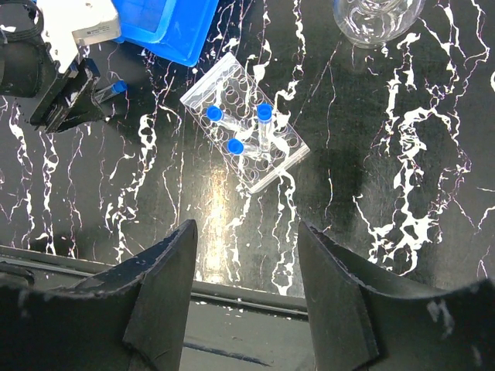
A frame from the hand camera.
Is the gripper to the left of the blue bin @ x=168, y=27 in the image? No.
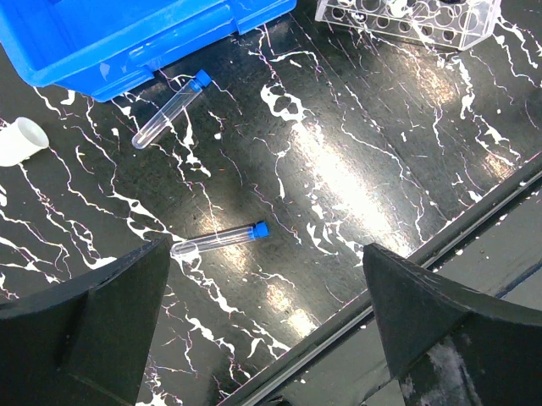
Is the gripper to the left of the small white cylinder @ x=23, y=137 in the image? No.
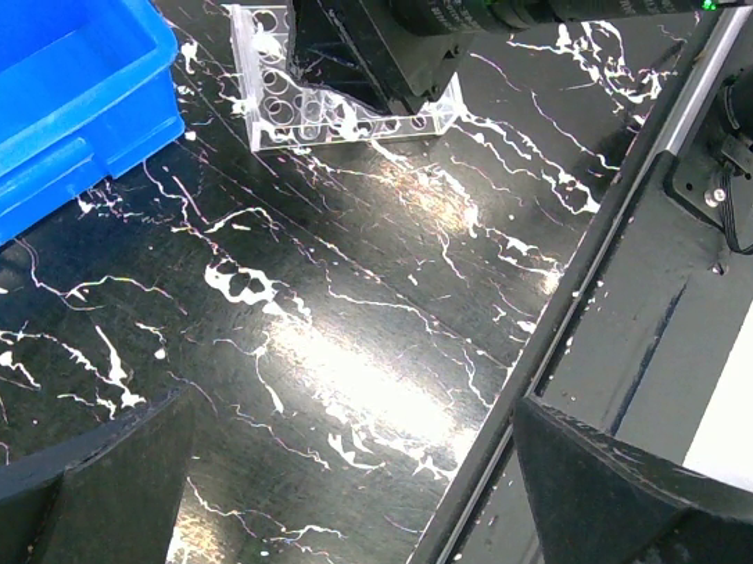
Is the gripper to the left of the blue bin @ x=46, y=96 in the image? No.
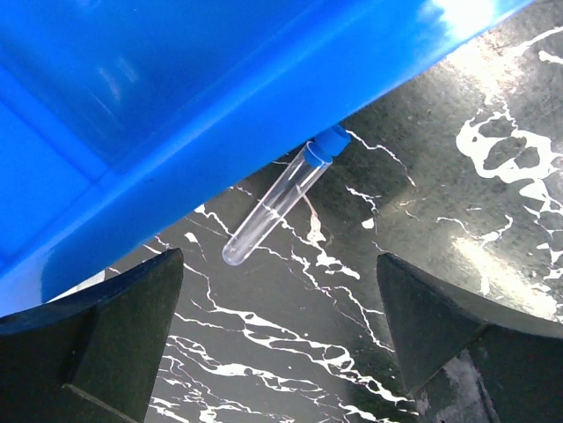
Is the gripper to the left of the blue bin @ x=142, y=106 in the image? No.
